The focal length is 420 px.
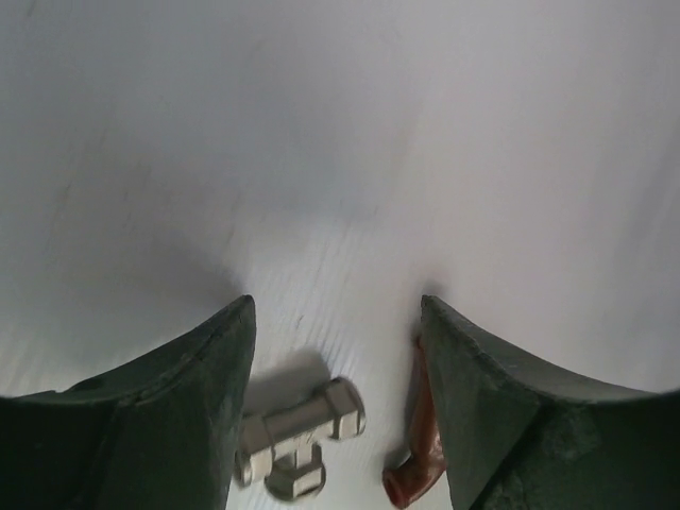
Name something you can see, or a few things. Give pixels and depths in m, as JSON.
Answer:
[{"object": "small fitting", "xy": [299, 438], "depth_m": 0.157}]

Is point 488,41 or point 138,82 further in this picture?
point 488,41

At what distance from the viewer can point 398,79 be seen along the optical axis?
16.4cm

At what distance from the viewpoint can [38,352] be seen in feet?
0.393

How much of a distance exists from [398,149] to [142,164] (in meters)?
0.099

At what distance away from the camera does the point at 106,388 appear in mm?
71

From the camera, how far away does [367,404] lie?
20.6 centimetres

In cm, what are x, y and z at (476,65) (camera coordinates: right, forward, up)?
(6.0, 18.5, 8.6)

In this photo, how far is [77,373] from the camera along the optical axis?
127mm

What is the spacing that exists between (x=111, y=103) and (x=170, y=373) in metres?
0.078

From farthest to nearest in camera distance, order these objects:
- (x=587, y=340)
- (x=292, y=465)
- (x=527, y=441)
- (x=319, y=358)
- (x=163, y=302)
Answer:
1. (x=587, y=340)
2. (x=319, y=358)
3. (x=292, y=465)
4. (x=163, y=302)
5. (x=527, y=441)

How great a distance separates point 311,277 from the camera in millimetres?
167

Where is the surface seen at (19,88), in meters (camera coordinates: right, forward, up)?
(-0.081, 0.102, 0.042)

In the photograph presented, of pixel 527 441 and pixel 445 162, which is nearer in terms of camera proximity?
pixel 527 441

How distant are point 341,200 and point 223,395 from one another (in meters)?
0.086

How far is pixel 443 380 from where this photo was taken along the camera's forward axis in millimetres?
116

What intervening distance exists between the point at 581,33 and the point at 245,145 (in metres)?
0.200

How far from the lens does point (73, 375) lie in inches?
4.99
